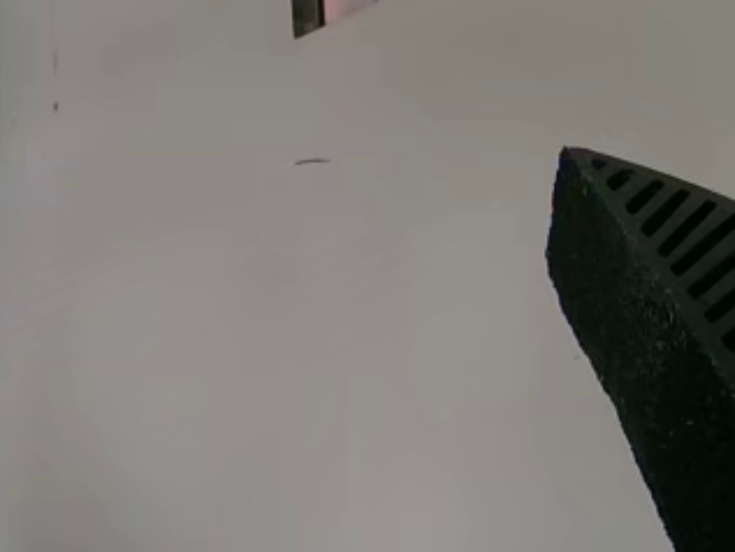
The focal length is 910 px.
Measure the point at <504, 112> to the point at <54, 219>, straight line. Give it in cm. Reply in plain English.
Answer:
The segment joining the point at <504, 112> and the point at <54, 219> has a length of 35.6 centimeters.
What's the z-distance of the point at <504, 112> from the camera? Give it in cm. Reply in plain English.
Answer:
From where the picture was taken, the point at <504, 112> is about 39.5 centimeters away.
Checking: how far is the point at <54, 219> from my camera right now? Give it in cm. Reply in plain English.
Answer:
The point at <54, 219> lies at roughly 61.7 centimeters from the camera.
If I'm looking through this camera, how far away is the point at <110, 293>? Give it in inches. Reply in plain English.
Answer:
In this image, the depth of the point at <110, 293> is roughly 22.3 inches.
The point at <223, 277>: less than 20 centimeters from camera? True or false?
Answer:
False.
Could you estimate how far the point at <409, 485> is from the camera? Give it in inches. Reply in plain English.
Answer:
From the lens, the point at <409, 485> is about 16.3 inches away.
